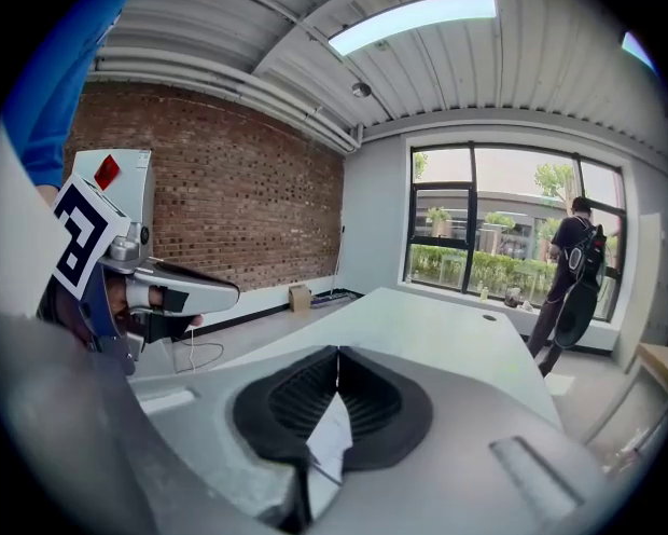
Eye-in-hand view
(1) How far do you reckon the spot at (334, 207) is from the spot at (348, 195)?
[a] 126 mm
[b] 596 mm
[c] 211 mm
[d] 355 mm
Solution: [d] 355 mm
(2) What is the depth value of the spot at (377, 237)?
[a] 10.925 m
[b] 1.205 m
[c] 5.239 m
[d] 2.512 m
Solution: [d] 2.512 m
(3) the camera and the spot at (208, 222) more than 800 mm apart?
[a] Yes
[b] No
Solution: [a] Yes
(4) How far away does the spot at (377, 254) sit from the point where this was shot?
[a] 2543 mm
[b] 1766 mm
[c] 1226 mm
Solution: [a] 2543 mm
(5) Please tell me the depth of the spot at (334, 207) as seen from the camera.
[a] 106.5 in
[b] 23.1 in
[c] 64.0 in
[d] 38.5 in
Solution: [a] 106.5 in
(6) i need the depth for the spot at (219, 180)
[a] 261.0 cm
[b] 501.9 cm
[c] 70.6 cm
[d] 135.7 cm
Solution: [d] 135.7 cm
